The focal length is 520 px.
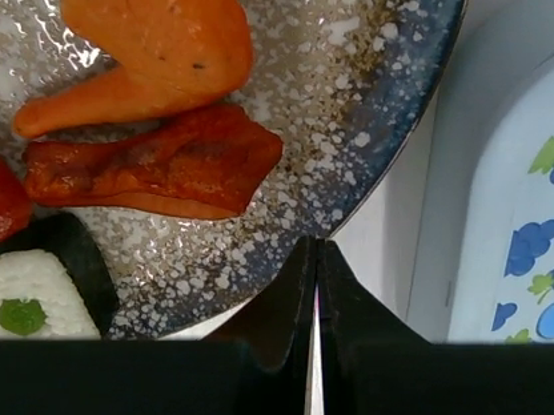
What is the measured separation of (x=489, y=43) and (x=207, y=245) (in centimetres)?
11.1

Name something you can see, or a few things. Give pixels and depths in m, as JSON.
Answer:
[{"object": "black wrap", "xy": [19, 294], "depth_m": 0.162}, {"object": "red-brown strip", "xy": [152, 170], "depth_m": 0.133}]

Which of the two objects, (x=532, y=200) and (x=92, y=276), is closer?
(x=532, y=200)

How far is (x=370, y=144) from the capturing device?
156 mm

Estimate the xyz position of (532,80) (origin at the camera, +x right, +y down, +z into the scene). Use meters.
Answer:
(0.061, -0.031, 0.118)

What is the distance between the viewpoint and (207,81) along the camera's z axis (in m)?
0.124

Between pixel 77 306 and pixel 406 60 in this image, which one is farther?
pixel 77 306

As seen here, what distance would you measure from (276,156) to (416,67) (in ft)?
0.155

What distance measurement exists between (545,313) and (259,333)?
0.116 m

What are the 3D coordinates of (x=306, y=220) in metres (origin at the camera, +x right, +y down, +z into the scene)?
(0.010, 0.004, 0.171)

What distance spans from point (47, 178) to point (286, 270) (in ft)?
0.248

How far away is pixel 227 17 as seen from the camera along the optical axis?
118 millimetres

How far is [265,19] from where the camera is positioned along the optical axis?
0.142 metres

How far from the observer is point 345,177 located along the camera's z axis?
0.534ft

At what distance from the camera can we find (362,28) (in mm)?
142

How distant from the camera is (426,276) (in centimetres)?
18.6

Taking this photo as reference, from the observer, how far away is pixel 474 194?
131 mm

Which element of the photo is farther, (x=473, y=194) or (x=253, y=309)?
(x=473, y=194)
